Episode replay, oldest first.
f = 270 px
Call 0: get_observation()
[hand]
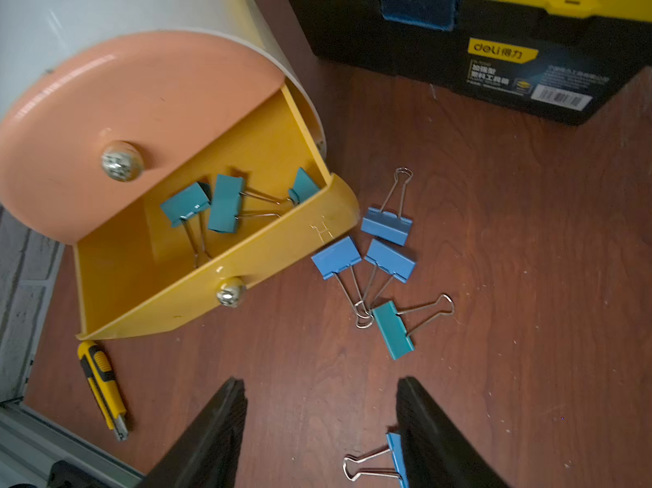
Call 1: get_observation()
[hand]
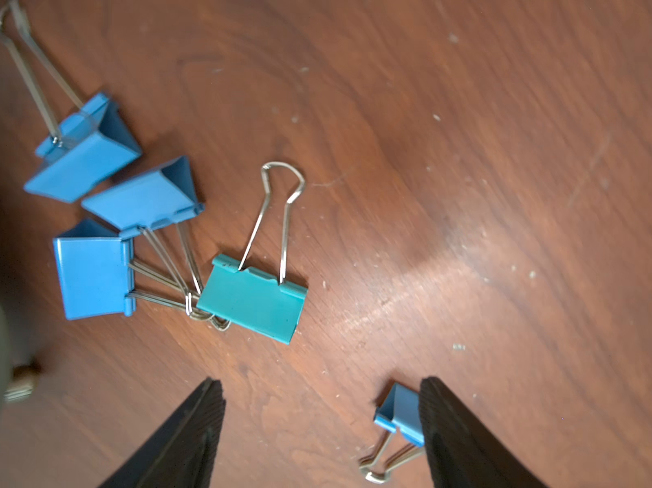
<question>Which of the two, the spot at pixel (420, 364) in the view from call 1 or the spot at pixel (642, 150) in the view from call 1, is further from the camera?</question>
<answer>The spot at pixel (420, 364) in the view from call 1, I'd say.</answer>
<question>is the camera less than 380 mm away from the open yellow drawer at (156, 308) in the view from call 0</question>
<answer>Yes</answer>
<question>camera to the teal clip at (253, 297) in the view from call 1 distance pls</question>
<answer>That's 141 mm.</answer>
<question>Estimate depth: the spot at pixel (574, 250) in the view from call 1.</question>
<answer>Around 114 mm.</answer>
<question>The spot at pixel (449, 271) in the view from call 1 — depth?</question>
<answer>The spot at pixel (449, 271) in the view from call 1 sits about 128 mm away.</answer>
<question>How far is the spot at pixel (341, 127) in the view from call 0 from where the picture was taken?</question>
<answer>359 mm or so.</answer>
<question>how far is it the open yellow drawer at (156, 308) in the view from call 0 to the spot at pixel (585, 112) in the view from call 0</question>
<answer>About 398 mm apart.</answer>
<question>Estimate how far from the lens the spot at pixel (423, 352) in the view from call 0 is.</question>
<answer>The spot at pixel (423, 352) in the view from call 0 sits about 289 mm away.</answer>
